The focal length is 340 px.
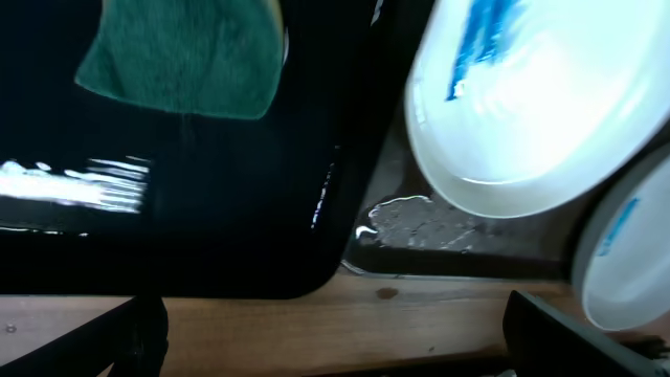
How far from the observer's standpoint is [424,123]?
0.185 metres

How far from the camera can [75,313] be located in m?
0.189

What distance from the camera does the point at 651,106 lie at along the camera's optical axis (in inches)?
8.03

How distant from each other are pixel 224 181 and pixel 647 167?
278 millimetres

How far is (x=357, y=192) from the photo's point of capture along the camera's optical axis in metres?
0.193

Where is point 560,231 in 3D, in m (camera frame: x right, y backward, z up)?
(0.179, -0.267, -0.034)

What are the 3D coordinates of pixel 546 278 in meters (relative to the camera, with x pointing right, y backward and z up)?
(0.185, -0.295, -0.077)

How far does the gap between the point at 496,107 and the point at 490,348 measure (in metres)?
0.254

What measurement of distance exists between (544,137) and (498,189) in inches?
1.69

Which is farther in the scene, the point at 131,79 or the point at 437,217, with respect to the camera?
the point at 437,217

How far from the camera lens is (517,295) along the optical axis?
9.0cm

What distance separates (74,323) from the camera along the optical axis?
19.2cm

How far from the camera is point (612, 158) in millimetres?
213

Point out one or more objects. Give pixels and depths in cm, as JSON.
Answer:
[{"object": "green sponge", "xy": [184, 52], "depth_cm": 11.6}]

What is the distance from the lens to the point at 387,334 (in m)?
0.276

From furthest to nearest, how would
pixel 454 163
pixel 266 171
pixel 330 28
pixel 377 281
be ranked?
1. pixel 377 281
2. pixel 454 163
3. pixel 266 171
4. pixel 330 28

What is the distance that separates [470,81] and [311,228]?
11.9 centimetres

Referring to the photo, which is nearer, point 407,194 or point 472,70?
point 472,70
